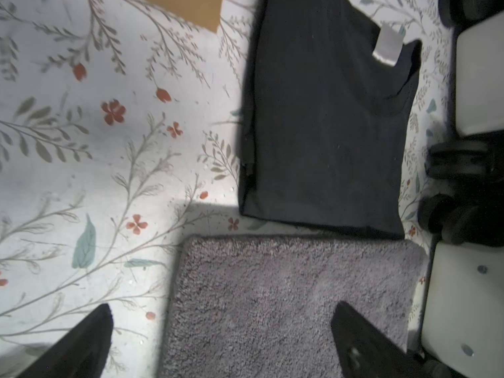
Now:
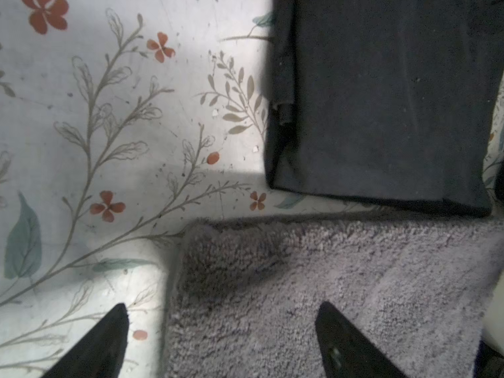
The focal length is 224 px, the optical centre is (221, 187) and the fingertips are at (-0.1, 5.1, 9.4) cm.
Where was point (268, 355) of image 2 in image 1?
[239, 332]
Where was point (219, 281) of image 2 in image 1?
[206, 270]
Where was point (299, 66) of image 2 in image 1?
[257, 141]
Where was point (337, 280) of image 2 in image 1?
[286, 279]
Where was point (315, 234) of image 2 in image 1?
[267, 244]
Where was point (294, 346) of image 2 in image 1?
[257, 326]
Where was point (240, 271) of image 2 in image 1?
[218, 264]
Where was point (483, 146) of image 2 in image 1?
[395, 189]
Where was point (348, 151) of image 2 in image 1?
[290, 192]
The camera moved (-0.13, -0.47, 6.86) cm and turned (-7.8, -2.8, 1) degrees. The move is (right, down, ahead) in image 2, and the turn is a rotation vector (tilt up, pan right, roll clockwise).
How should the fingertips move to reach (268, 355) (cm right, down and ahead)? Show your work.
In image 1: (239, 332)
Lens distortion: small
Without the rotation = (239, 332) rotated by (7.8, 2.8, -1) degrees = (250, 292)
Parallax in y = 292 - 355 = -63 px
Pixels from centre = 292 - 187 = 105 px
Depth = (focal length * move down - pixels from centre * move ahead) / parallax = (224 * (-0.47) - 105 * 6.86) / (-63) = (-105.28 - 720.3) / (-63) = -825.58 / (-63) = 13.1 cm
Right of the camera: about 2.7 cm
Down from the camera: about 9.2 cm
From the fingertips = (right, down, depth) - fingertips = (2.7, 9.2, 13.1) - (-0.1, 5.1, 9.4) = (2.8, 4.1, 3.7) cm
Would closing now pinch that exact spot? no
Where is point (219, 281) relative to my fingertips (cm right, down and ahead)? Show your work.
In image 1: (206, 270)
Lens distortion: small
Without the rotation = (206, 270) rotated by (7.8, 2.8, -1) degrees = (218, 237)
Parallax in y = 237 - 281 = -44 px
Pixels from centre = 237 - 187 = 50 px
Depth = (focal length * move down - pixels from centre * move ahead) / parallax = (224 * (-0.47) - 50 * 6.86) / (-44) = (-105.28 - 343) / (-44) = -448.28 / (-44) = 10.2 cm
Right of the camera: about -0.1 cm
Down from the camera: about 4.0 cm
From the fingertips = (right, down, depth) - fingertips = (-0.1, 4.0, 10.2) - (-0.1, 5.1, 9.4) = (0.0, -1.1, 0.8) cm
Would closing now pinch that exact spot? maybe
